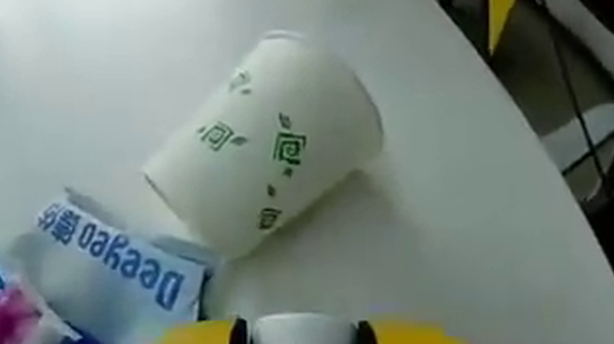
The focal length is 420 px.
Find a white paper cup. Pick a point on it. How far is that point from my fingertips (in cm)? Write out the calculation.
Where the fingertips would meet: pixel (307, 288), depth ≈ 12.4 cm
White paper cup: pixel (292, 122), depth ≈ 15.2 cm
Forward = object depth − fingertip depth = 15.2 − 12.4 = 2.8 cm
Right of the fingertips ≈ -0.6 cm
Down from the fingertips ≈ -5.3 cm
Distance = √(forward² + right² + down²) = √(2.8² + (-0.6)² + (-5.3)²) = 6.0 cm
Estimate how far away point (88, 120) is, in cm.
25.3
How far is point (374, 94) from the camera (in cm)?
25.2
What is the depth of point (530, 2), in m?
1.85
